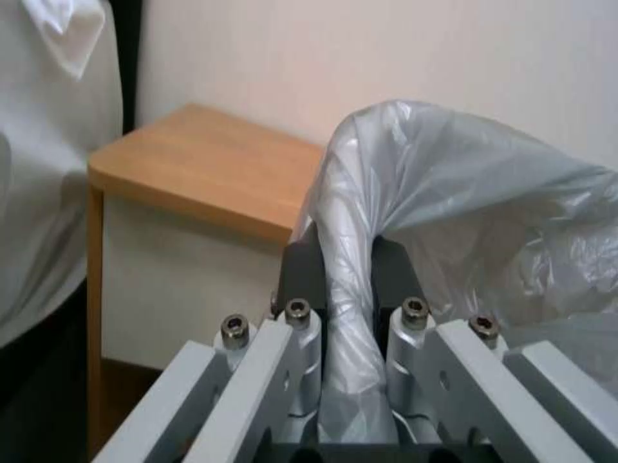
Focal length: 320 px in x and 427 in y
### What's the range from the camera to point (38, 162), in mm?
294 millimetres

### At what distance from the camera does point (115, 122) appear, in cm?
48.1 centimetres

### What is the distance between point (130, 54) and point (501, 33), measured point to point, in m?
0.647 metres

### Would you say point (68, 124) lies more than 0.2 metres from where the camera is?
yes

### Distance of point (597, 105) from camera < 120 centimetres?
yes

